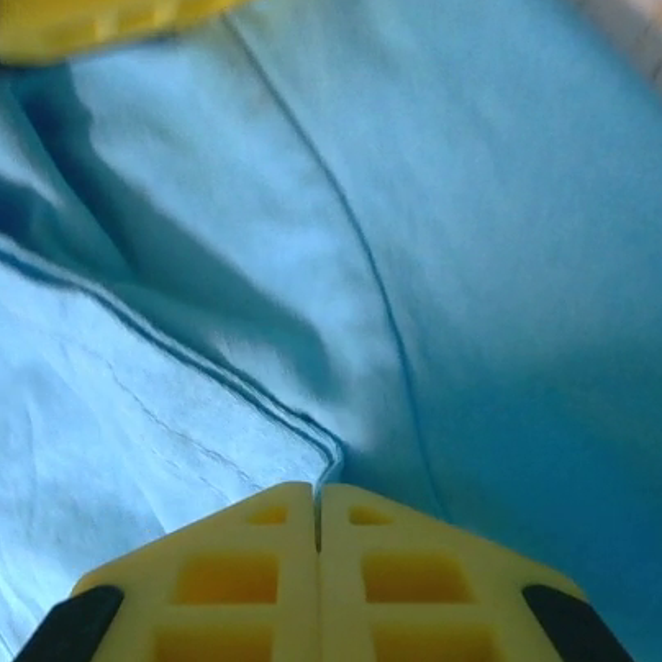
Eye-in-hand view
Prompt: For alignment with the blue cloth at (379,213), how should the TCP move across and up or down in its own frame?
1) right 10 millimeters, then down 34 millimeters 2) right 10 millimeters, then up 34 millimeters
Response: 2

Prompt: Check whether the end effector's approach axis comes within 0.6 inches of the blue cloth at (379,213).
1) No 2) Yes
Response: 1

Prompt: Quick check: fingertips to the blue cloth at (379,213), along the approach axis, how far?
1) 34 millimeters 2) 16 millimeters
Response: 1

